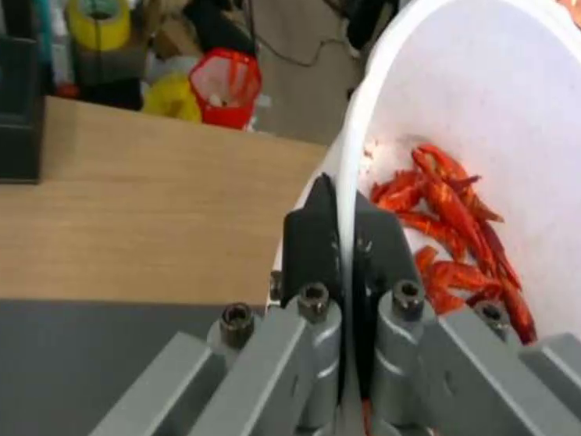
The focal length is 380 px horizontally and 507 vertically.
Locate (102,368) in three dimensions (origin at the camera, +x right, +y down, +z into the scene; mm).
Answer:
(-224, 134, 461)

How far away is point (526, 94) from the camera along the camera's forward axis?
0.643 ft

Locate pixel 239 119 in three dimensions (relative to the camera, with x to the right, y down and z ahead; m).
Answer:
(-0.225, -0.324, 1.670)

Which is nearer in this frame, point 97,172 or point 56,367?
point 56,367

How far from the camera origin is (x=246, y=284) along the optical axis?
58.1 centimetres

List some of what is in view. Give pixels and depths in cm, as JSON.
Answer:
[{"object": "shells", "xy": [457, 234], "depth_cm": 21.2}]

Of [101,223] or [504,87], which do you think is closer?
[504,87]

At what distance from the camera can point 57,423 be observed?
422mm

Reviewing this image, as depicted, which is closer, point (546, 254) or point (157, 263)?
point (546, 254)

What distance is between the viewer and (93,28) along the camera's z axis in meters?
0.829

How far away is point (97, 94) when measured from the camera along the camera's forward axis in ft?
2.969

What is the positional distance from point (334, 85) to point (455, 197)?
7.444 feet

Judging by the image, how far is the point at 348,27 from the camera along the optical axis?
8.364ft

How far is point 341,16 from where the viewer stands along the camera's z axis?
9.228 ft

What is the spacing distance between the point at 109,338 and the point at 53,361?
0.060 meters

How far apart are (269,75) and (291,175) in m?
1.583

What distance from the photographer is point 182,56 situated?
1730mm

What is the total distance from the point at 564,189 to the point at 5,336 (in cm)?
54.3
